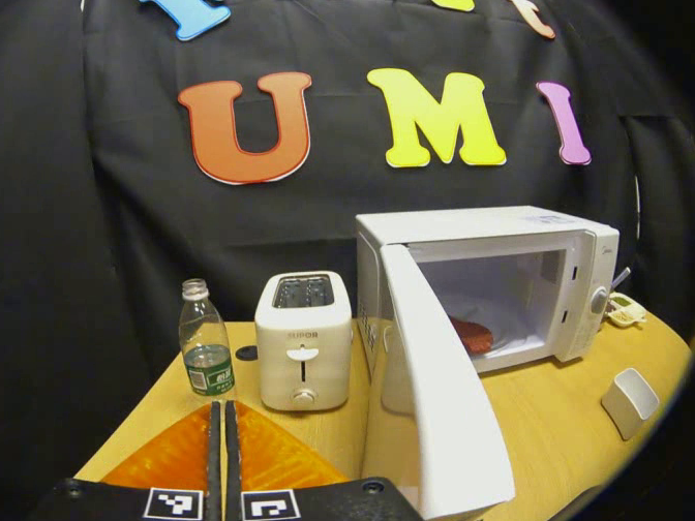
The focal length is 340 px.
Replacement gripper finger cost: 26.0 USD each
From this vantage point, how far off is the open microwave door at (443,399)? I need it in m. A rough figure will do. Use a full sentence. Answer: The estimated depth of the open microwave door at (443,399) from the camera is 0.12 metres.
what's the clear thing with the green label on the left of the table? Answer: a plastic bottle
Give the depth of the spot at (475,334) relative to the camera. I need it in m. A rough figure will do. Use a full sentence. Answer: Looking through the camera, the spot at (475,334) is about 0.48 metres away.
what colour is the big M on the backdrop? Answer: yellow
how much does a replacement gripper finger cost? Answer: 26.0 USD
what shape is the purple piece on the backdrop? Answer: It's shaped like a capital letter I.
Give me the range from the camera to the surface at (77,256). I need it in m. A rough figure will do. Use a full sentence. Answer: Seen from the camera, the surface at (77,256) lies at a depth of 0.52 metres.
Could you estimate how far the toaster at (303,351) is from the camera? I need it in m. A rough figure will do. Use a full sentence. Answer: Looking through the camera, the toaster at (303,351) is about 0.37 metres away.
